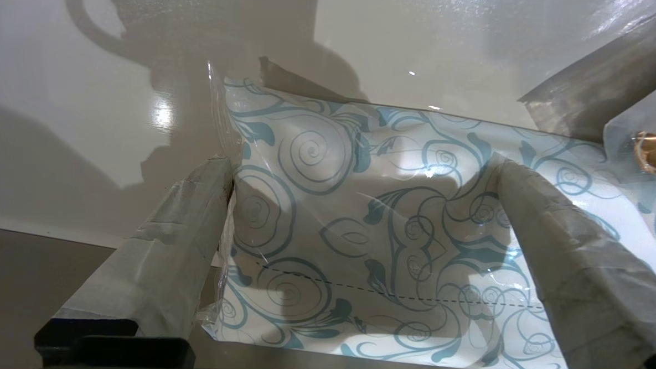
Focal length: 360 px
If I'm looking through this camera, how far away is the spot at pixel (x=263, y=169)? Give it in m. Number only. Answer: 0.153
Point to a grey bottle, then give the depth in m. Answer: grey bottle not found
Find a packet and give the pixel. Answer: (x=366, y=209)
